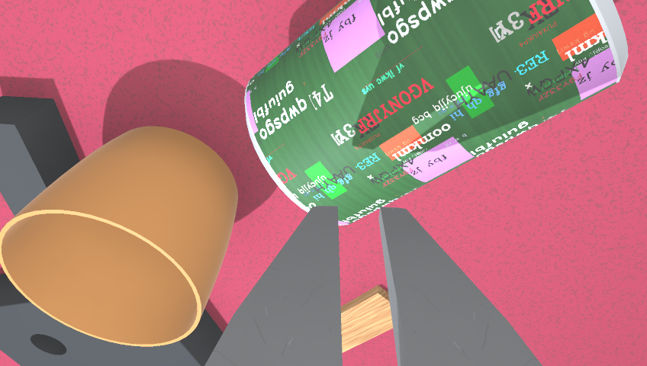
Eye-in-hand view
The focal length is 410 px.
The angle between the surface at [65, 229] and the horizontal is 87°.
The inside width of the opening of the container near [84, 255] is 9 cm.
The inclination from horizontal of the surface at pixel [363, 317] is 0°.
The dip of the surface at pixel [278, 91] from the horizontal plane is 54°.
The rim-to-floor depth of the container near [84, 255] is 7 cm.
